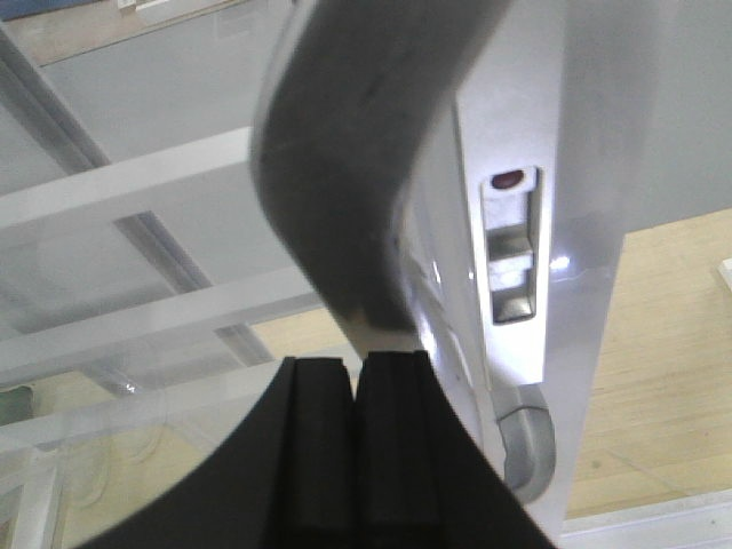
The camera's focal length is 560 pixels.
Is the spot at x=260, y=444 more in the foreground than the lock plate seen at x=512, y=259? Yes
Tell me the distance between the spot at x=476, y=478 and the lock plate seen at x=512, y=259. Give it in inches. 3.4 in
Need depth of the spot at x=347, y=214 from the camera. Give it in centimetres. 10.1 cm
